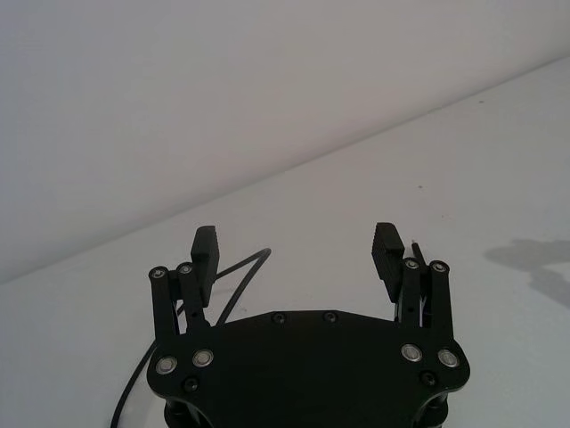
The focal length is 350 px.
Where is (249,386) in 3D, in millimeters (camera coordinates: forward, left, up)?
(94, 9, -46)

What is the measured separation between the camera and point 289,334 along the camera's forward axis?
108 mm

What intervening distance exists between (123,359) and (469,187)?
423mm

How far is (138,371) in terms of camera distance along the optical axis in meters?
0.33

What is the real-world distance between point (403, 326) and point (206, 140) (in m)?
0.45

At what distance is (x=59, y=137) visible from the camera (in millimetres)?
428

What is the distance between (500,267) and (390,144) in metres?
0.28

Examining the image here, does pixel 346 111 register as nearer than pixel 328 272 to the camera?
No

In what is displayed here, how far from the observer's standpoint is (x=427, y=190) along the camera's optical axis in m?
0.43

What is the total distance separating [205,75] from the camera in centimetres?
45.6

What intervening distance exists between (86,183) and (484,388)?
0.49 metres

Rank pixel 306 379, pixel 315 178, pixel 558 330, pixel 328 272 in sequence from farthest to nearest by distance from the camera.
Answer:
1. pixel 315 178
2. pixel 328 272
3. pixel 558 330
4. pixel 306 379

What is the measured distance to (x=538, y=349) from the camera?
25.0 cm

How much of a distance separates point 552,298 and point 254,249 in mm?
295

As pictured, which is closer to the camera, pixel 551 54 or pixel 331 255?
pixel 331 255

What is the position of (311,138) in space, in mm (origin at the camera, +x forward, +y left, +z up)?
(564, -44, 123)

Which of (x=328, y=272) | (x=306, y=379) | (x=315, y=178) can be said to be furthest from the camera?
(x=315, y=178)

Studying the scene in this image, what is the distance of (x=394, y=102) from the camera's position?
576 millimetres

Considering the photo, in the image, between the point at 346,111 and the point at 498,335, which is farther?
the point at 346,111

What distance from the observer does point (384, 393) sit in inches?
3.59

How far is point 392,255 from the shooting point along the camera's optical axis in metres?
0.15

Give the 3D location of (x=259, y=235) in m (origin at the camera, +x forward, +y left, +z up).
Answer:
(0.451, 0.031, -0.026)

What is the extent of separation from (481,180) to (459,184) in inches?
0.97
